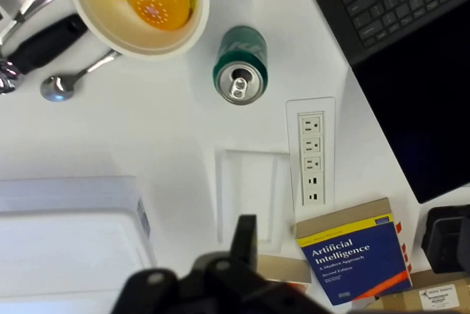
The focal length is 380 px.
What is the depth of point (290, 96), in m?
0.578
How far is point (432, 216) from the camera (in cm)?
72.9
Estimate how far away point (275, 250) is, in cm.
76.7
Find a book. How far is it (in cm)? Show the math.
Location: (353, 250)
Edges: (310, 267), (399, 242)
Size in pixels = √((399 − 310)² + (267 − 242)²) = 92 px
True size ≈ 18.3 cm
Depth = focal length × true size ÷ size in pixels = 380 × 18.3 ÷ 92 = 75.6 cm
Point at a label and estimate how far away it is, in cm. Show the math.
Location: (440, 299)
Edges: (421, 302), (456, 295)
Size in pixels = √((456 − 421)² + (302 − 295)²) = 36 px
True size ≈ 7.5 cm
Depth = focal length × true size ÷ size in pixels = 380 × 7.5 ÷ 36 = 79.2 cm
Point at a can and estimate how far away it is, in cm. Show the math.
Location: (241, 63)
Edges: (215, 65), (266, 65)
Size in pixels = 266 − 215 = 51 px
True size ≈ 5.9 cm
Depth = focal length × true size ÷ size in pixels = 380 × 5.9 ÷ 51 = 44.0 cm
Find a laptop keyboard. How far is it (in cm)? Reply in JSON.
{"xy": [380, 17], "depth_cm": 50.3}
